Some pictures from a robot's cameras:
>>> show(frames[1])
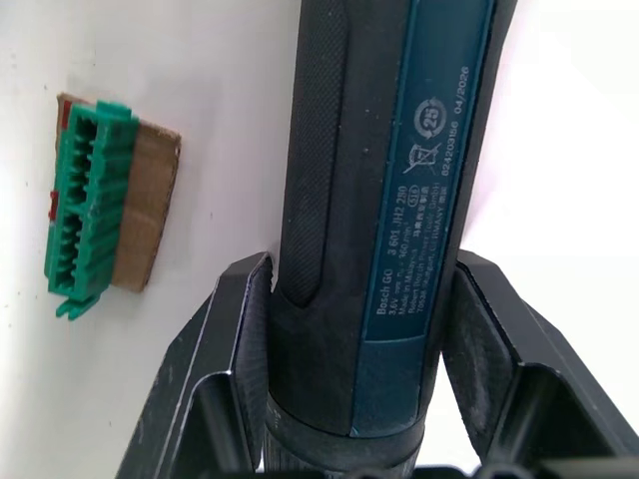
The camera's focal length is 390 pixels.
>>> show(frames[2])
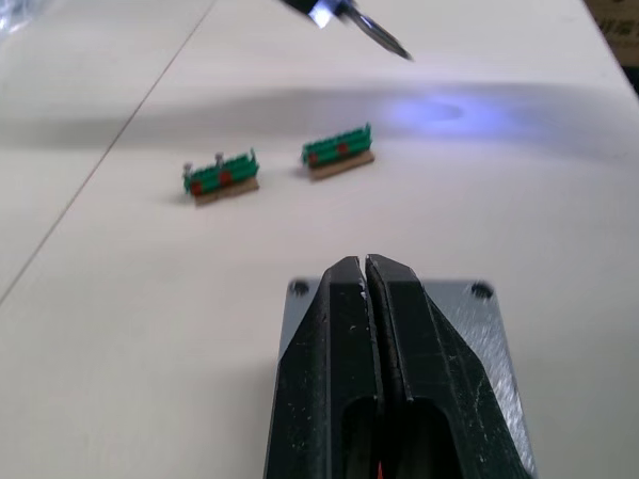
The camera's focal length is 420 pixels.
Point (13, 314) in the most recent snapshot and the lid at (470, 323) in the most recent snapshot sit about 23.4 cm from each other.
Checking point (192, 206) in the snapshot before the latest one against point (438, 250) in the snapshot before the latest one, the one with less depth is point (438, 250) in the snapshot before the latest one.
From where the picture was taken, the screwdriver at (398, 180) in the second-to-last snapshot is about 6.5 cm away.
